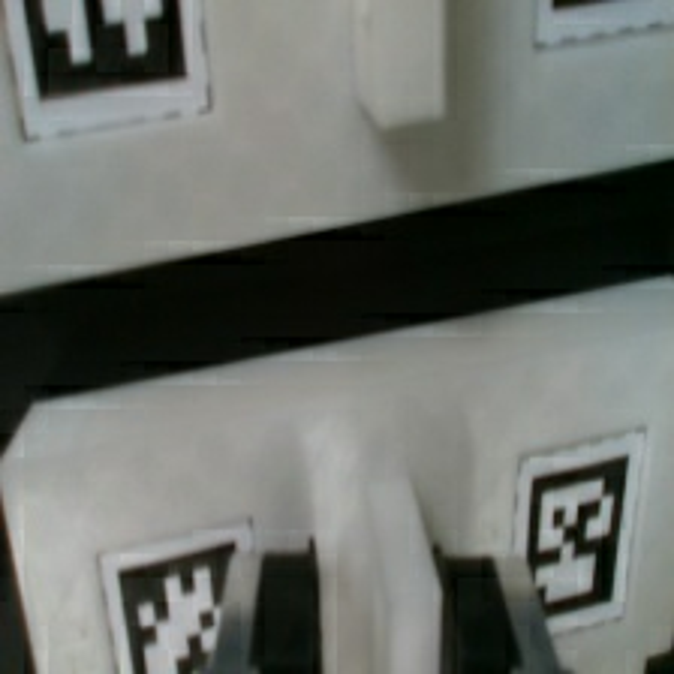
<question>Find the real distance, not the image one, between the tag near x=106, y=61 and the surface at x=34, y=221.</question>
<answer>0.017 m</answer>
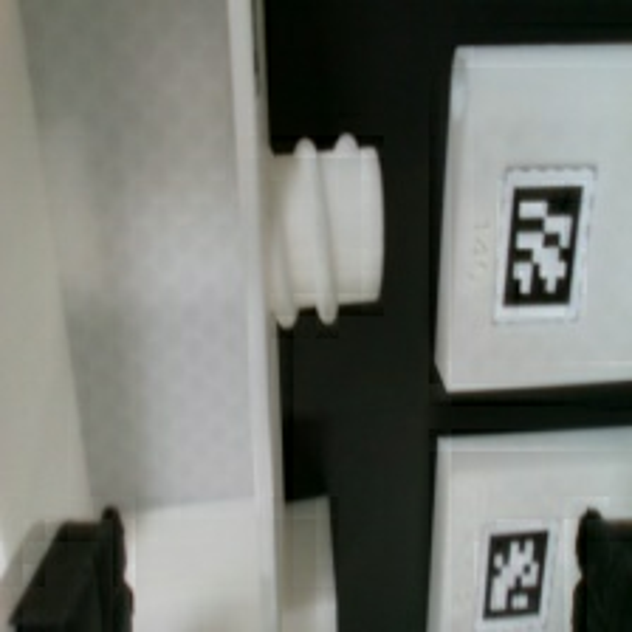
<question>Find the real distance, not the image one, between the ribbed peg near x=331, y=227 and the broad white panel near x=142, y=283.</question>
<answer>0.065 m</answer>
